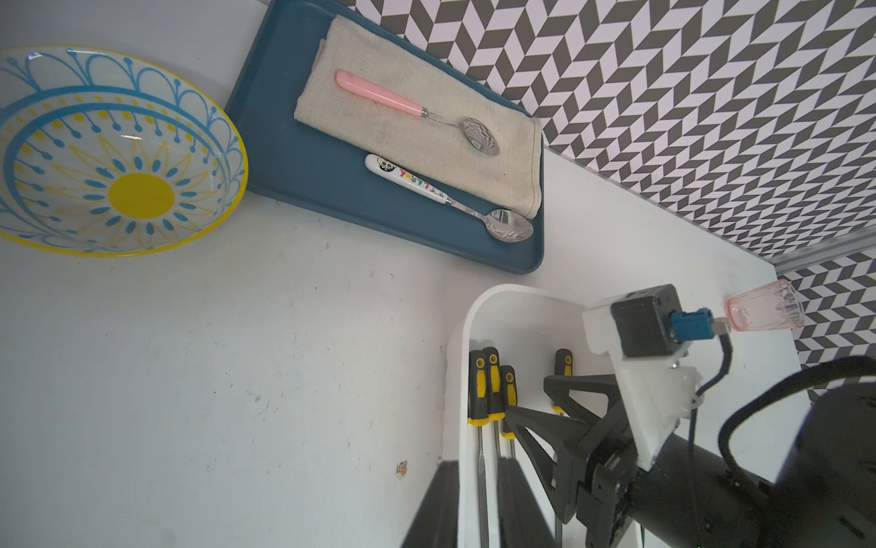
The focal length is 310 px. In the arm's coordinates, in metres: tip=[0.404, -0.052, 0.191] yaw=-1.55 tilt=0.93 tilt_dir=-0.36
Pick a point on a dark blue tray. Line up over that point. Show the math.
Dark blue tray: pixel (308, 170)
Where the gripper would land: (355, 432)
Gap right in the image ≈ -0.069 m
Gap up in the image ≈ 0.214 m
Image right, in the arm's axes = (cos(yaw), sin(yaw)) = (cos(-1.55), sin(-1.55)) = (0.021, -1.000)
Image up, in the arm's axes = (-sin(yaw), cos(yaw)) = (1.000, 0.021)
Move = gap right · image right + gap up · image up = -0.069 · (0.021, -1.000) + 0.214 · (1.000, 0.021) = (0.213, 0.073) m
Goal = tip + move = (0.404, -0.052) + (0.213, 0.073) = (0.617, 0.021) m
Length of the move = √(0.213² + 0.073²) = 0.225 m
Lined up to begin with (within 0.02 m)? 0.225 ≥ 0.02, so no
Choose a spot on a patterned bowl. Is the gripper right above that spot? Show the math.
Patterned bowl: pixel (123, 155)
Where the gripper would land: (355, 432)
Gap right in the image ≈ -0.187 m
Gap up in the image ≈ 0.179 m
Image right, in the arm's axes = (cos(yaw), sin(yaw)) = (cos(-1.55), sin(-1.55)) = (0.021, -1.000)
Image up, in the arm's axes = (-sin(yaw), cos(yaw)) = (1.000, 0.021)
Move = gap right · image right + gap up · image up = -0.187 · (0.021, -1.000) + 0.179 · (1.000, 0.021) = (0.175, 0.191) m
Goal = tip + move = (0.404, -0.052) + (0.175, 0.191) = (0.579, 0.139) m
Length of the move = √(0.175² + 0.191²) = 0.259 m
Lined up (within 0.02 m)? 0.259 ≥ 0.02, so no
